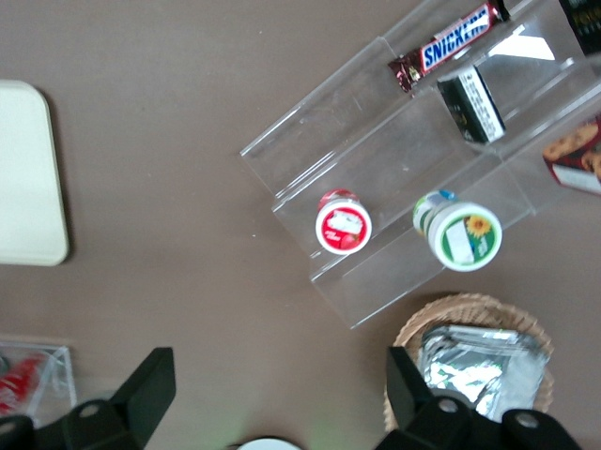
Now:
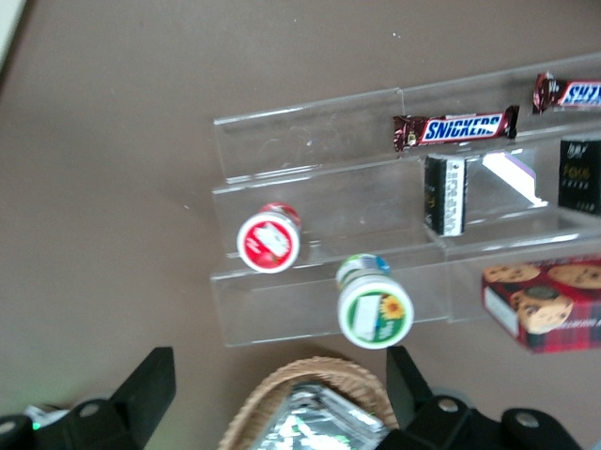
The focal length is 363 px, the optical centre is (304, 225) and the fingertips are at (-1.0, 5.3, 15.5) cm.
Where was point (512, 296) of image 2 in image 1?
[582, 161]
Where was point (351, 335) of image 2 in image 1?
[455, 265]
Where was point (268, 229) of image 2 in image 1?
[337, 216]
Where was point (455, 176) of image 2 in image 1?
[473, 85]
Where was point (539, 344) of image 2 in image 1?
out of view
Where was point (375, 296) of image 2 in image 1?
[458, 223]
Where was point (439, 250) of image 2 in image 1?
[492, 157]
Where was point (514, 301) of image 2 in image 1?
[586, 164]
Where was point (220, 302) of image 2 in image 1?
[327, 296]
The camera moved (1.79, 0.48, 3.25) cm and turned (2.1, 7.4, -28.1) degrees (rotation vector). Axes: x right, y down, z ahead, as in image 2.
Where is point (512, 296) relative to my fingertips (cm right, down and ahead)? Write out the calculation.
In image 1: (582, 161)
Lens distortion: small
With the camera's turn undone = (582, 161) rotated by (-2.1, -7.4, 28.1) degrees = (510, 295)
Parallax in x = 510 - 512 = -2 px, too small to triangulate
Estimated depth ≈ 28.7 cm
Right of the camera ≈ 16.6 cm
Down from the camera ≈ 5.7 cm
Offset = (right, down, depth) - fingertips = (16.6, 5.7, 28.7) - (-1.0, 5.3, 15.5) = (17.6, 0.4, 13.2) cm
Is that point where the fingertips would close? no
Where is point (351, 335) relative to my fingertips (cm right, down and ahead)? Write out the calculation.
In image 1: (455, 265)
Lens distortion: small
With the camera's turn undone = (455, 265) rotated by (-2.1, -7.4, 28.1) degrees = (367, 330)
Parallax in x = 367 - 351 = 16 px
Pixels from centre = 367 - 304 = 63 px
Depth = (focal length * move right - pixels from centre * move ahead) / parallax = (363 * 1.79 - 63 * 3.25) / 16 = (649.77 - 204.75) / 16 = 445.02 / 16 = 27.8 cm
Right of the camera = (x - centre x) * depth / focal length = (351 - 304) * 27.8 / 363 = 3.6 cm
Down from the camera = (y - centre y) * depth / focal length = (335 - 225) * 27.8 / 363 = 8.4 cm
Offset = (right, down, depth) - fingertips = (3.6, 8.4, 27.8) - (-1.0, 5.3, 15.5) = (4.6, 3.1, 12.3) cm
Is that point where the fingertips would close? no
